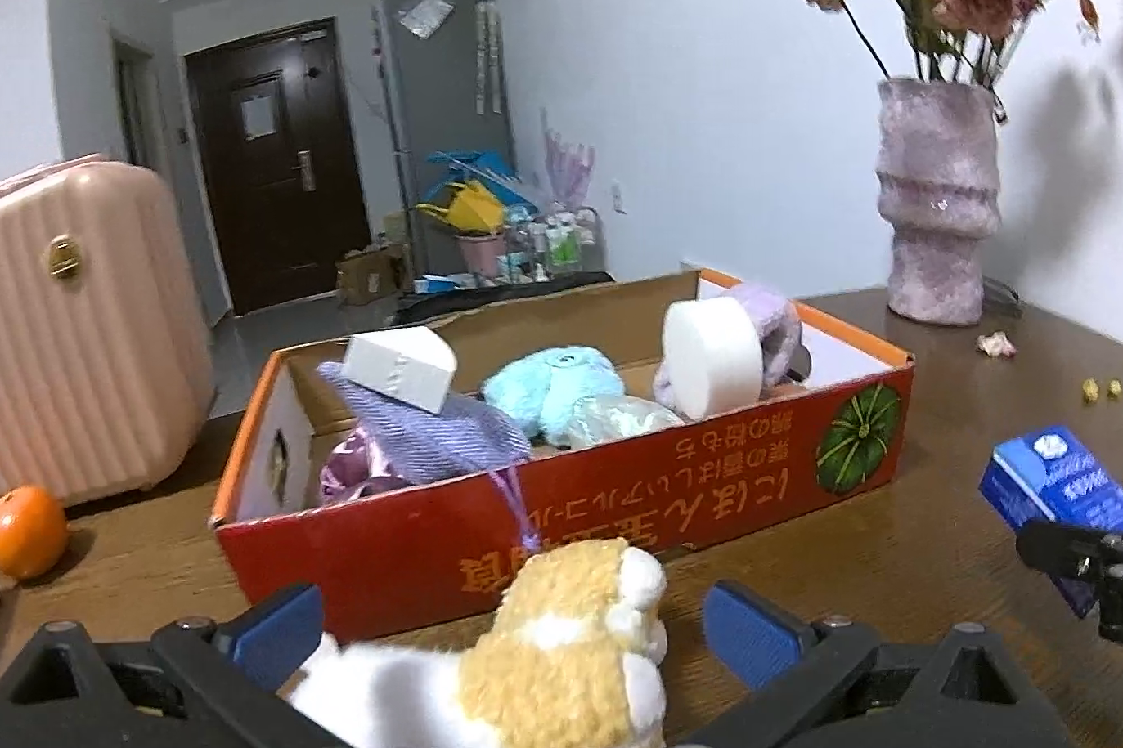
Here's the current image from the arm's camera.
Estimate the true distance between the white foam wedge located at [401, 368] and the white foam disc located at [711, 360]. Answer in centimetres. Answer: approx. 14.2 cm
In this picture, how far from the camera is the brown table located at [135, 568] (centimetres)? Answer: approx. 30.8 cm
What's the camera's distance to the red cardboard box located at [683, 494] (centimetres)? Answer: approx. 24.9 cm
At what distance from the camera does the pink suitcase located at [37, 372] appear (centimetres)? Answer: approx. 31.7 cm
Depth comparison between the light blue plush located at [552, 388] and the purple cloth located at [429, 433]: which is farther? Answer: the light blue plush
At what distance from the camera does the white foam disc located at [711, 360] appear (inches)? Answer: approx. 10.8 in
